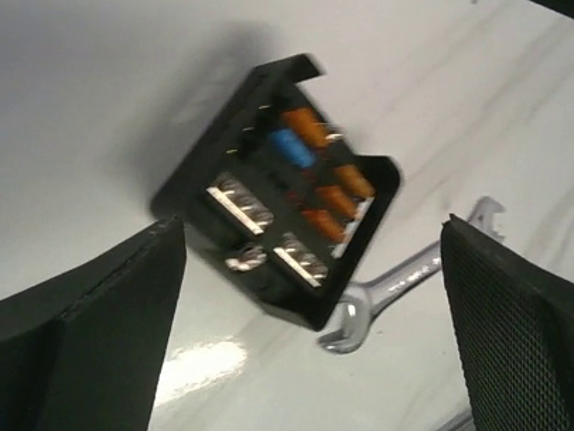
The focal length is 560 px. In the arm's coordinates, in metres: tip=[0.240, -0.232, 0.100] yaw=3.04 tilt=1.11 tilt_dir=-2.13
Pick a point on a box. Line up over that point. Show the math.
Box: pixel (280, 191)
Going straight down, the gripper lands at: (145, 214)
Offset right in the picture ≈ 0.046 m
Offset up in the picture ≈ 0.009 m
Picture right, in the arm's axes = (cos(yaw), sin(yaw)) = (cos(3.04), sin(3.04)) = (-0.995, 0.101)
Picture up, in the arm's axes = (-sin(yaw), cos(yaw)) = (-0.101, -0.995)
Move = offset right · picture right + offset up · picture up = 0.046 · (-0.995, 0.101) + 0.009 · (-0.101, -0.995) = (-0.047, -0.004) m
New position = tip + move = (0.240, -0.232) + (-0.047, -0.004) = (0.193, -0.236) m
Distance to move = √((-0.047)² + (-0.004)²) = 0.047 m
Lined up to begin with (within 0.02 m)? 0.047 ≥ 0.02, so no
